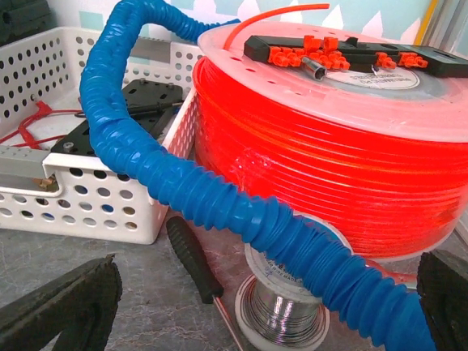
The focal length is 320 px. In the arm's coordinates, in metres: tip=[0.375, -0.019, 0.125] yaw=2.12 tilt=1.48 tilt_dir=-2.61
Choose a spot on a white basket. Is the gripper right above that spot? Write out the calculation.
White basket: pixel (101, 204)
Spot straight below the gripper: (259, 272)
Error right in the image: about -0.098 m
Error up in the image: about 0.097 m
Image right, in the arm's axes = (cos(yaw), sin(yaw)) = (cos(2.12), sin(2.12)) = (-0.522, 0.853)
Image up, in the arm's axes = (-sin(yaw), cos(yaw)) = (-0.853, -0.522)
Move = error right * image right + error up * image up = -0.098 * (-0.522, 0.853) + 0.097 * (-0.853, -0.522) = (-0.032, -0.134) m
Target = tip + move = (0.375, -0.019) + (-0.032, -0.134) = (0.343, -0.153) m
Length of the move = sqrt((-0.032)^2 + (-0.134)^2) = 0.138 m
Lined up (within 0.02 m)? 0.138 >= 0.02, so no
